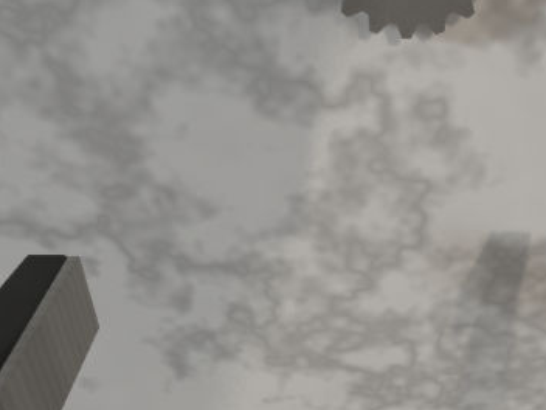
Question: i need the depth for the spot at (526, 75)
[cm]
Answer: approx. 13.2 cm

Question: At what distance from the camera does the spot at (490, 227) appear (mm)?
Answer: approx. 157 mm

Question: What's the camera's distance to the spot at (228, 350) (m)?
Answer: approx. 0.194 m

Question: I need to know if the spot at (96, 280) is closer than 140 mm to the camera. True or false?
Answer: false

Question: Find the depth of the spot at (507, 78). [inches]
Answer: approx. 5.2 in

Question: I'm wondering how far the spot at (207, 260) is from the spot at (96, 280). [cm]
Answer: approx. 3.3 cm

